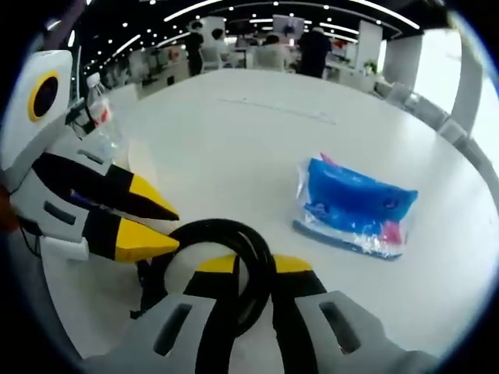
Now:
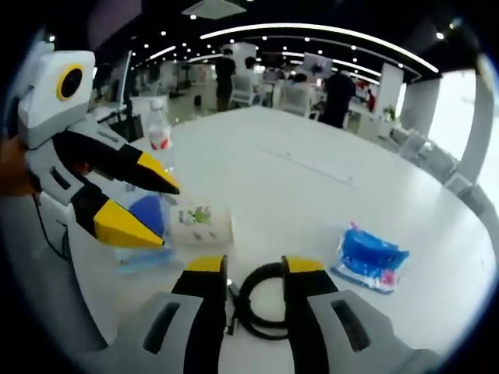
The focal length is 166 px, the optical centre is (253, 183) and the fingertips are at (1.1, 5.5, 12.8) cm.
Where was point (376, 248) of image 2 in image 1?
[366, 187]
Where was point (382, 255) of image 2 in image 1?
[377, 198]
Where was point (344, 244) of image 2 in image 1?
[309, 182]
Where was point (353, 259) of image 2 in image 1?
[330, 207]
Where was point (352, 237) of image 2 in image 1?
[320, 170]
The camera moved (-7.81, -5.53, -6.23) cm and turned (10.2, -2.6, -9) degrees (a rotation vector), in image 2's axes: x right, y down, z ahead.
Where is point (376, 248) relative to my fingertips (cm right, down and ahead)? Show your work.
In image 1: (366, 187)
Lens distortion: too large to triangulate
Depth ~ 19.0 cm
Right of the camera ~ 19.3 cm
Down from the camera ~ 10.0 cm
From the fingertips = (right, down, depth) - fingertips = (19.3, 10.0, 19.0) - (1.1, 5.5, 12.8) = (18.2, 4.5, 6.2) cm
If I closed now, would that point be between the fingertips? no
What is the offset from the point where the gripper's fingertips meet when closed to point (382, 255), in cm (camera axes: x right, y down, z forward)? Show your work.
In image 1: (377, 198)
Lens distortion: too large to triangulate
Depth ~ 18.4 cm
Right of the camera ~ 20.4 cm
Down from the camera ~ 11.3 cm
From the fingertips = (right, down, depth) - fingertips = (20.4, 11.3, 18.4) - (1.1, 5.5, 12.8) = (19.3, 5.8, 5.6) cm
If I closed now, would that point be between the fingertips? no
